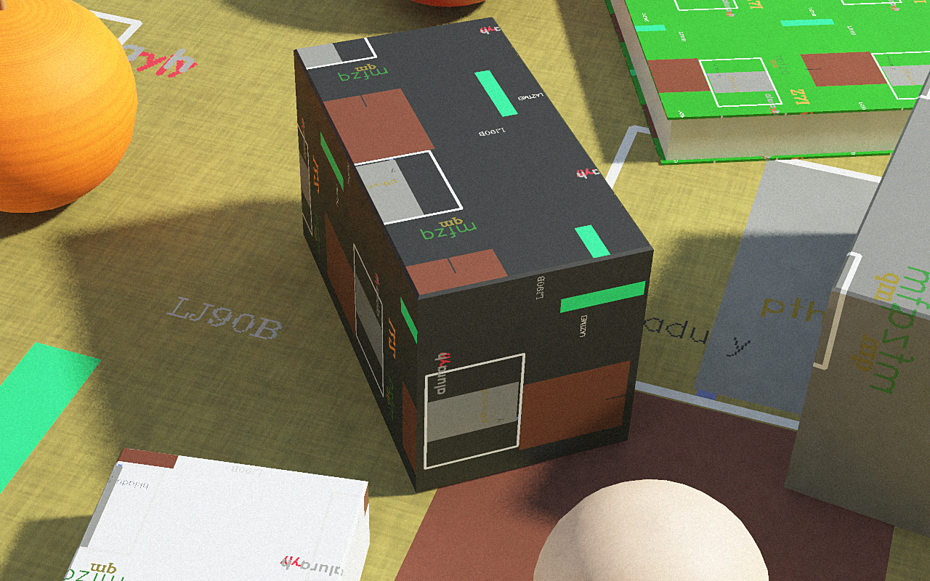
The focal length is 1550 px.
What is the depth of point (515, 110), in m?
0.445
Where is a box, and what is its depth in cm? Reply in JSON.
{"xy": [468, 250], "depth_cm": 39.7}
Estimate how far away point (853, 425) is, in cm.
41.0
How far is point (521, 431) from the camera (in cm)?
42.8
